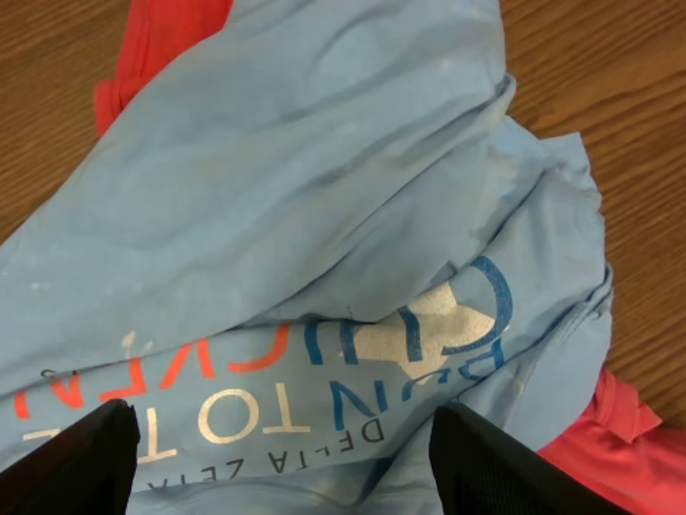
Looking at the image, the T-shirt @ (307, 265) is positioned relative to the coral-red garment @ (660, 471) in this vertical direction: up.
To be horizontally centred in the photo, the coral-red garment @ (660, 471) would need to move left.
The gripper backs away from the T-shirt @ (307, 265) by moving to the left.
